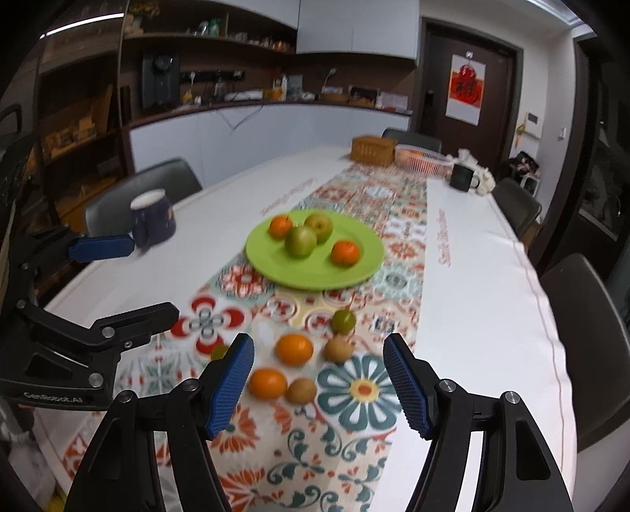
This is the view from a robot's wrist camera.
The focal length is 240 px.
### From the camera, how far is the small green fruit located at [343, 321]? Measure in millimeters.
263 millimeters.

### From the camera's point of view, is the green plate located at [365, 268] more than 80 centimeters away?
No.

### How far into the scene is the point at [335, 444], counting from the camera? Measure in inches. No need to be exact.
7 inches.

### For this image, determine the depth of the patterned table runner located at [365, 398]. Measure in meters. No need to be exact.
0.21 meters.

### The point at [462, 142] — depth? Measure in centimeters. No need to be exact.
179 centimeters.

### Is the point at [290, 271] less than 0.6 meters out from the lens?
Yes.

